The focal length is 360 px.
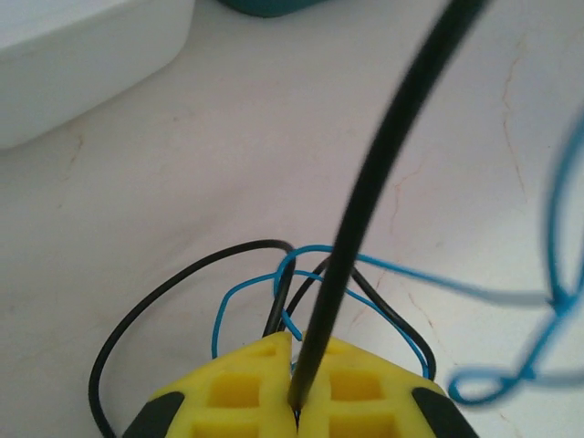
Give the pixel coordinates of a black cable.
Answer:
(365, 183)

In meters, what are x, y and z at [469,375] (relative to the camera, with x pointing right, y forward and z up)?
(0.090, 0.180, -0.080)

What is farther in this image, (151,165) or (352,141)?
(352,141)

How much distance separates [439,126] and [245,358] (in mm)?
214

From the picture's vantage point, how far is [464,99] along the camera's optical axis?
0.256 m

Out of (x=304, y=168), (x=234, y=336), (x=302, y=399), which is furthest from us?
(x=304, y=168)

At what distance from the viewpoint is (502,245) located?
0.219 m

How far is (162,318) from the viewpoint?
0.473ft

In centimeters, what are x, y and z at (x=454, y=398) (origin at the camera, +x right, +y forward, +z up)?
(7.9, 17.4, -8.8)

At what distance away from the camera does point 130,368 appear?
0.442 ft

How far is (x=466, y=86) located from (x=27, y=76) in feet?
0.871

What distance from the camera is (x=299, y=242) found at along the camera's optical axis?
0.175m

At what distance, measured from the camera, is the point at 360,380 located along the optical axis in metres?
0.071

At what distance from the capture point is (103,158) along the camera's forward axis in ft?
0.520

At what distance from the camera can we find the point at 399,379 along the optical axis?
0.067 metres

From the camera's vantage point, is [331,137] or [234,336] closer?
[234,336]

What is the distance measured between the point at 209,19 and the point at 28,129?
0.118 meters

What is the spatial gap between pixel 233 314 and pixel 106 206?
71mm
